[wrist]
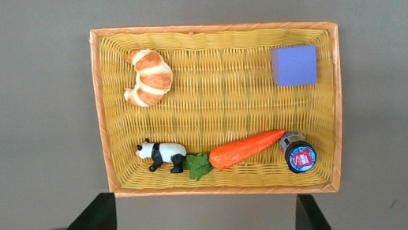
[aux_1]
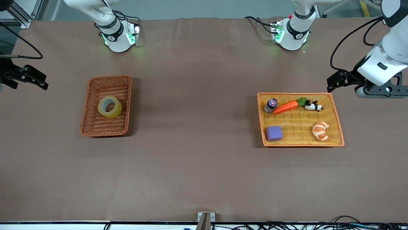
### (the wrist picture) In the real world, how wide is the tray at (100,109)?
27.8 centimetres

